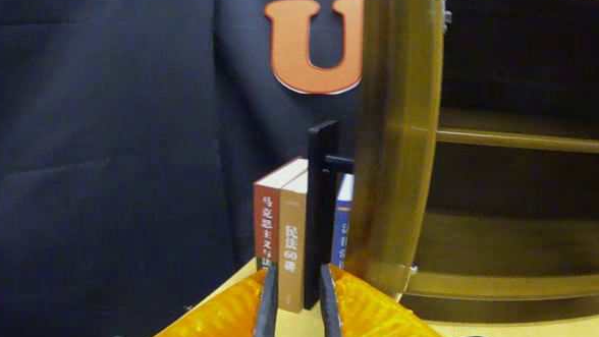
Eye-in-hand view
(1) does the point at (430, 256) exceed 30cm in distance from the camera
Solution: Yes
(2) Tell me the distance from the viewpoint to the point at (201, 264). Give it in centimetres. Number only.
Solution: 91.7
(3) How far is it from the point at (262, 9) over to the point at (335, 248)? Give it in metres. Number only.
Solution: 0.703
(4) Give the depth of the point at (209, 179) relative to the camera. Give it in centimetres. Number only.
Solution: 87.7
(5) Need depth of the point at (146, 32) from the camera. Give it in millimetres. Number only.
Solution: 599
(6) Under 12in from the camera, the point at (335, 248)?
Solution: No
